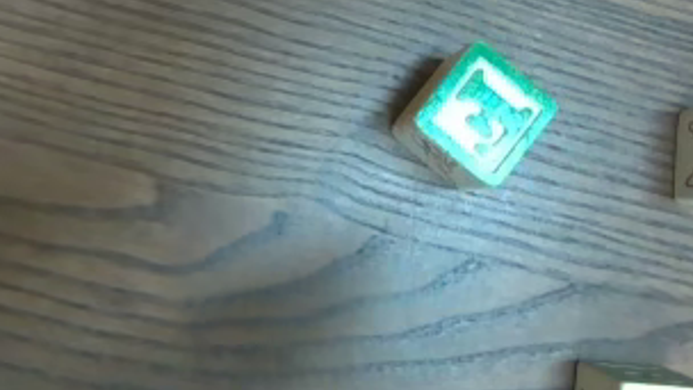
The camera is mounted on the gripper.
- camera depth of the spot at <372, 242>: 22.9 cm.
- the spot at <486, 224> distance to camera: 23.4 cm.
- direct distance the spot at <675, 299>–the spot at <365, 46>: 12.9 cm.
- the spot at <365, 46> range from camera: 23.0 cm.
